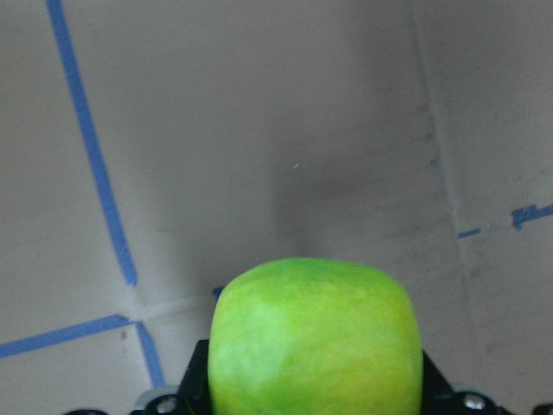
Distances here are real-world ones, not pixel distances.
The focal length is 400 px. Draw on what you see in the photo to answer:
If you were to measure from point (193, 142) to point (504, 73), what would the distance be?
0.739 ft

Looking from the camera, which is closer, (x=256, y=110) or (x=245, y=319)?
(x=245, y=319)

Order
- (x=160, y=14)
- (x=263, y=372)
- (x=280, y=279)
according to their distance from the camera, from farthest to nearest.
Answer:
1. (x=160, y=14)
2. (x=280, y=279)
3. (x=263, y=372)

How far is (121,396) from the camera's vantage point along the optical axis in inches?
11.72

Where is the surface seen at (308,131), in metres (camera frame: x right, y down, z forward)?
(0.020, -0.053, 0.283)

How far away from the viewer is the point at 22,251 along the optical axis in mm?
286

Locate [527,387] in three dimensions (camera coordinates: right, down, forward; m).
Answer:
(0.189, 0.138, 0.304)

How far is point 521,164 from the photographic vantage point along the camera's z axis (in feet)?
0.944

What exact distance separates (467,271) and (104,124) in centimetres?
28.2

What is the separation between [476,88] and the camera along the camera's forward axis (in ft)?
0.926

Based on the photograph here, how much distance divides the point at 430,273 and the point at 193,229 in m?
0.176

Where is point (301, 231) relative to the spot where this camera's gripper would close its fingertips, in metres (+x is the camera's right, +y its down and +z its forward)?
(0.003, -0.041, 0.129)

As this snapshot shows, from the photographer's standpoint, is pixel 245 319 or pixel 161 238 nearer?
pixel 245 319

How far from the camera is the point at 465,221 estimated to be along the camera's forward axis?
29.1cm

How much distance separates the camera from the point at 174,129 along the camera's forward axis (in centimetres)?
28.1

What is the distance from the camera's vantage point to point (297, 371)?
0.368 ft

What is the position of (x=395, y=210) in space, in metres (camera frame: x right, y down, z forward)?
(0.083, 0.003, 0.289)

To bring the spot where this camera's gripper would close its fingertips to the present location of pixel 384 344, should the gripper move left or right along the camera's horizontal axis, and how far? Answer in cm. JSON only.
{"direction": "right", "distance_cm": 1.9}

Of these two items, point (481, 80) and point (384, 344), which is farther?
point (481, 80)

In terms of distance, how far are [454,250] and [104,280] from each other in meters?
0.255

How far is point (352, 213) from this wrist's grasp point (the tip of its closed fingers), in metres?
0.145

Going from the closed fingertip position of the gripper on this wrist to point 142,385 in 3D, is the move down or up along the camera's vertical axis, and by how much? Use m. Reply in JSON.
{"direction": "down", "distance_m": 0.074}

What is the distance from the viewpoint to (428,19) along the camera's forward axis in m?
0.277

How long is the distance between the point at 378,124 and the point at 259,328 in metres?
0.203

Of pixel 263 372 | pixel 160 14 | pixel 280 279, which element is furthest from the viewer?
pixel 160 14

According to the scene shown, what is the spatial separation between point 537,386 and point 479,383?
0.148ft

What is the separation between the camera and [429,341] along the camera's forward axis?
29.9 cm
